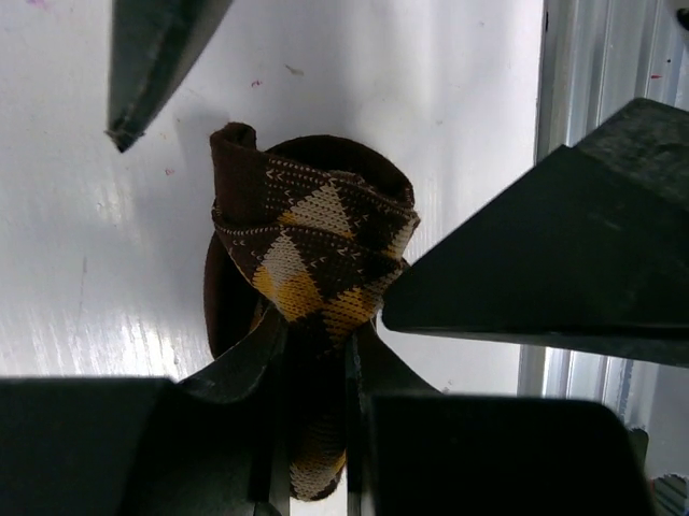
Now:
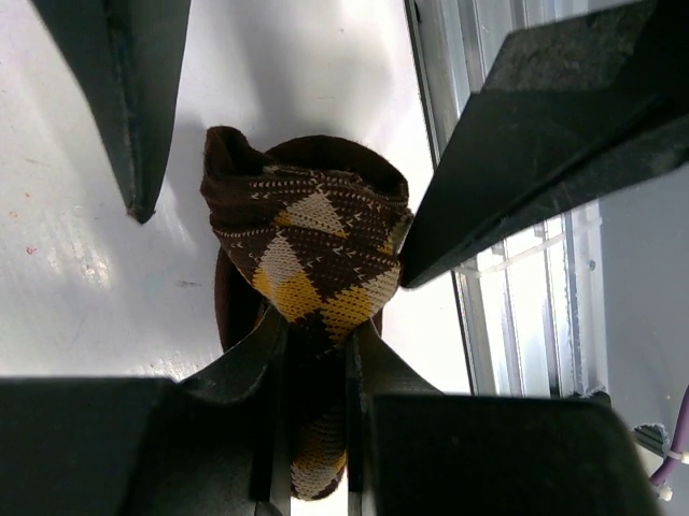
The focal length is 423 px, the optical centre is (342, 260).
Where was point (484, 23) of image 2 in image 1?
[613, 42]
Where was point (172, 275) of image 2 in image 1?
hidden
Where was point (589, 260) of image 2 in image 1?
hidden
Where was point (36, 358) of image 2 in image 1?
[146, 273]
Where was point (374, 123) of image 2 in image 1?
[489, 118]
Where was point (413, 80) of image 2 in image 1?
[534, 84]
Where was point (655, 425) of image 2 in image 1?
[684, 477]
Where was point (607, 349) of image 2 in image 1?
[655, 391]
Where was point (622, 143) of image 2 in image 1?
moved
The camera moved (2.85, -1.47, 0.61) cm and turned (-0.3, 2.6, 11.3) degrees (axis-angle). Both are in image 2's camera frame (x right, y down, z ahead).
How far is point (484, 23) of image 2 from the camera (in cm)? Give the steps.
Same point in image 1: (613, 42)
Lens distortion: small
Without the rotation = (613, 42) rotated by (0.3, -2.6, -11.3) degrees = (541, -1)
Shift in x = 541 - 484 = 57 px
Pixels from centre = 541 - 342 = 199 px
Depth = (focal length * move right - pixels from centre * move ahead) / shift = (423 * 2.85 - 199 * 0.61) / 57 = (1205.55 - 121.39) / 57 = 1084.16 / 57 = 19.0 cm
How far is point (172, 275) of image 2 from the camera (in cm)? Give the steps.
Same point in image 1: hidden, so can't triangulate
Estimated depth ~ 15.3 cm
